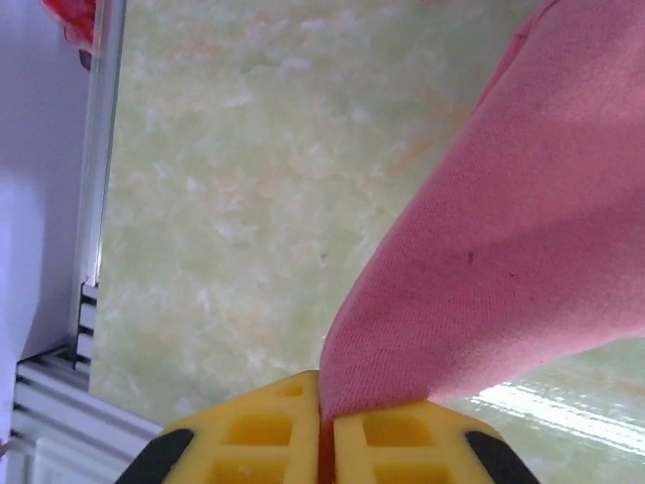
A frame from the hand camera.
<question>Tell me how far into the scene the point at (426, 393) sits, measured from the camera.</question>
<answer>76mm.</answer>
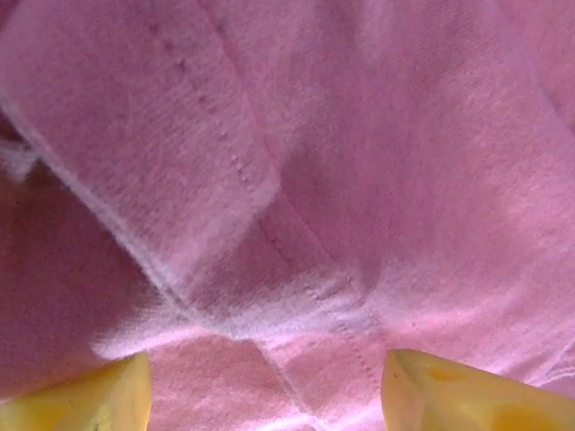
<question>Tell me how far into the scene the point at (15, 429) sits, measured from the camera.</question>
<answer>71mm.</answer>
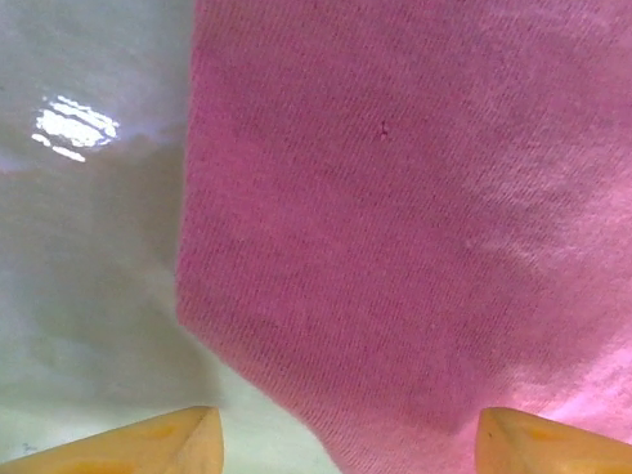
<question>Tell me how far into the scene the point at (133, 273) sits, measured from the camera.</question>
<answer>85mm.</answer>
